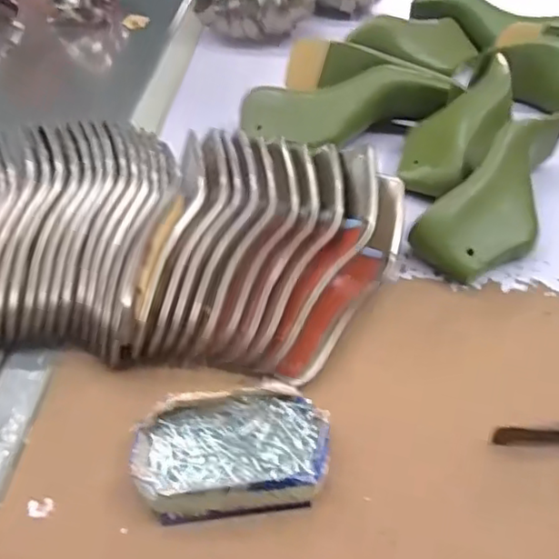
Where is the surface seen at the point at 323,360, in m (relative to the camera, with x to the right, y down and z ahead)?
(0.034, 0.063, 0.484)

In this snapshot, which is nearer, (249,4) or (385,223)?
(385,223)

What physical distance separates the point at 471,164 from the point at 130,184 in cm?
32.4

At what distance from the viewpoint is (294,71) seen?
0.739m

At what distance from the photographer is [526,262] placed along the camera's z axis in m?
0.575

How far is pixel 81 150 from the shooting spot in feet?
1.831

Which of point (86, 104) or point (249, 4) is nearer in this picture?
point (249, 4)

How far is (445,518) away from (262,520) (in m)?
0.121

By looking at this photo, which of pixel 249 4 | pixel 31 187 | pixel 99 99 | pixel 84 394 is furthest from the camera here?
pixel 99 99

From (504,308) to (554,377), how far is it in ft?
0.257

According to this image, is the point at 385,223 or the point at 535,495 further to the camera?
the point at 385,223

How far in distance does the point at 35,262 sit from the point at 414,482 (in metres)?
0.334

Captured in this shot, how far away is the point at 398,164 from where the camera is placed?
2.145 ft

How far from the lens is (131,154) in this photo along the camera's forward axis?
1.805 ft

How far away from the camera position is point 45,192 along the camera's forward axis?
0.530 m

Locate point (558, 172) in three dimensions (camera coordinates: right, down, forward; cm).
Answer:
(30.1, -11.6, 65.9)

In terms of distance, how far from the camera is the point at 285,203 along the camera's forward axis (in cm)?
54.6

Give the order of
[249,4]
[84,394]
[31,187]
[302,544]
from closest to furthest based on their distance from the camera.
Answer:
[302,544]
[84,394]
[31,187]
[249,4]

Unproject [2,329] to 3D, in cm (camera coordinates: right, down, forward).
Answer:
(-21.3, 3.8, 47.6)

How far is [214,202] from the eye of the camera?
524 mm

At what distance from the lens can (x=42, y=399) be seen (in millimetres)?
466

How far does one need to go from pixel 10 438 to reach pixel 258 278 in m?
0.216

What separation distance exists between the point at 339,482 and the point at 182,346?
0.498 feet
